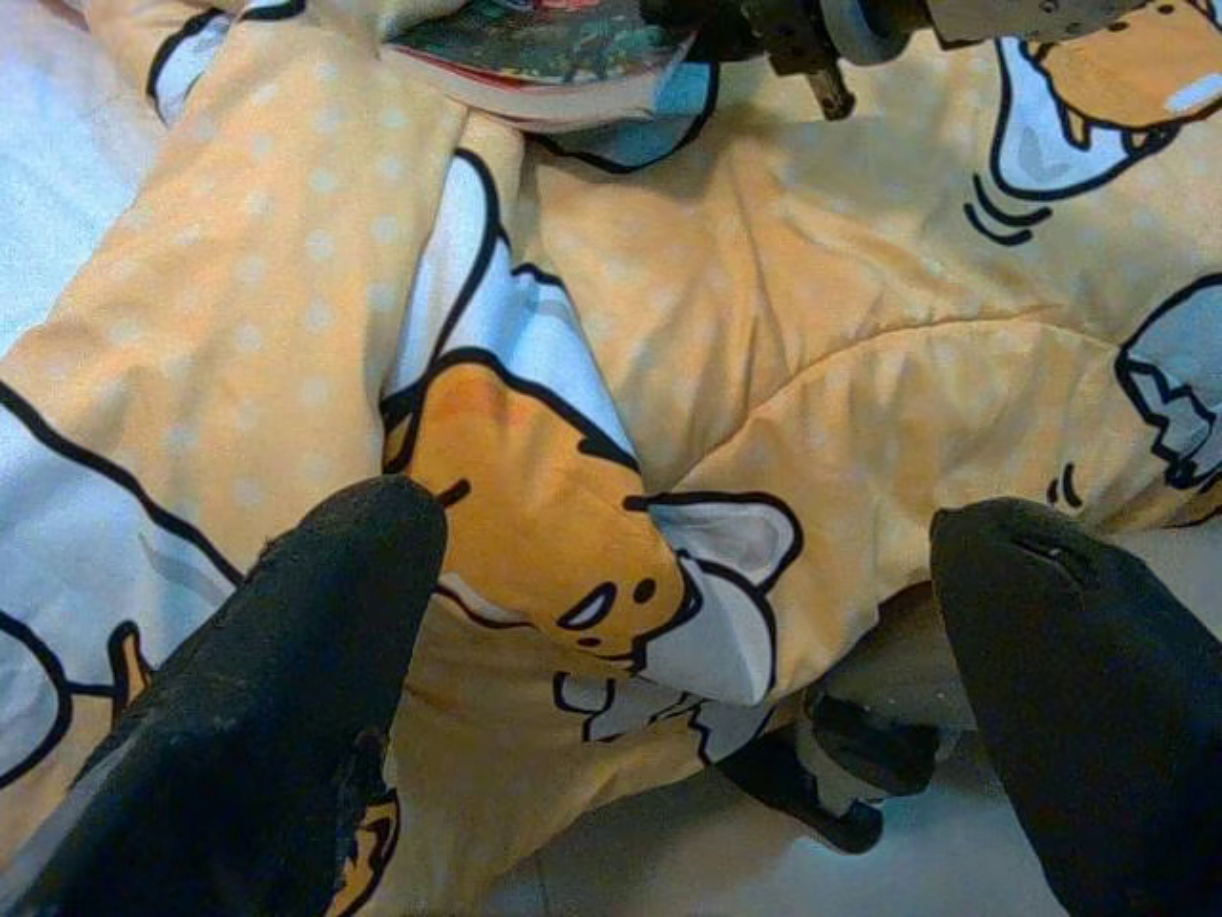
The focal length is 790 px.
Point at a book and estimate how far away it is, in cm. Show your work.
Location: (548, 65)
Endpoints: (409, 65), (674, 65)
Size in the image = 674 - 409 = 265 px
True size ~ 11.2 cm
Depth = focal length * true size / size in the image = 790 * 11.2 / 265 = 33.4 cm
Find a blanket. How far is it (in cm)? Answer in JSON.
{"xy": [694, 354], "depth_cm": 33.2}
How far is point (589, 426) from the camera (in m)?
0.296
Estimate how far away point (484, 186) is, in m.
0.313
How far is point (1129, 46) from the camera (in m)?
0.444
